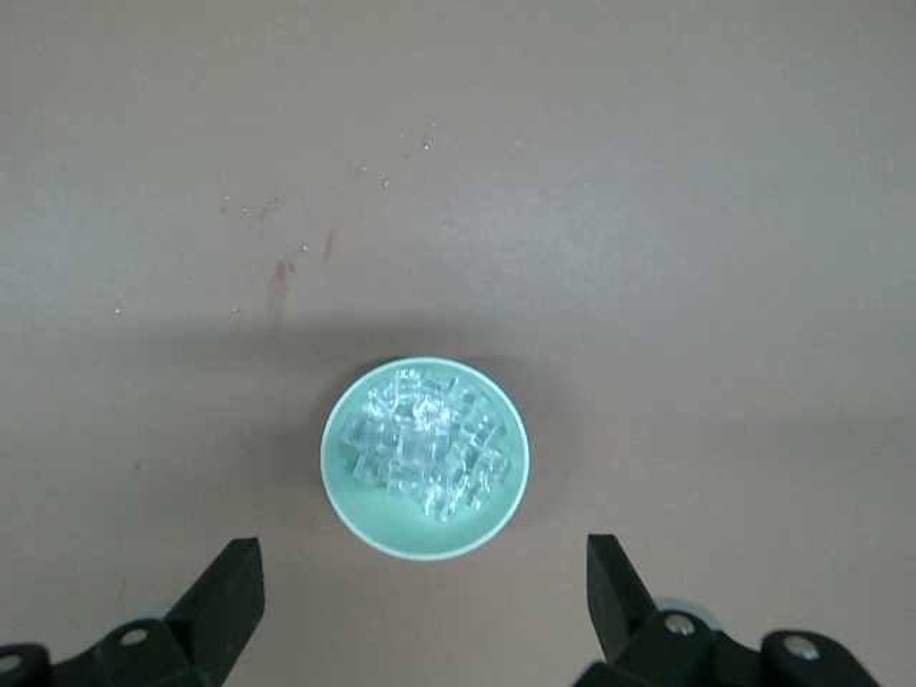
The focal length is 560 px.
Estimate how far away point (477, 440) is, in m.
0.385
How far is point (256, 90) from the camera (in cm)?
38.0
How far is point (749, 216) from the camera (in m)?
0.392
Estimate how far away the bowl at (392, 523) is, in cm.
36.8
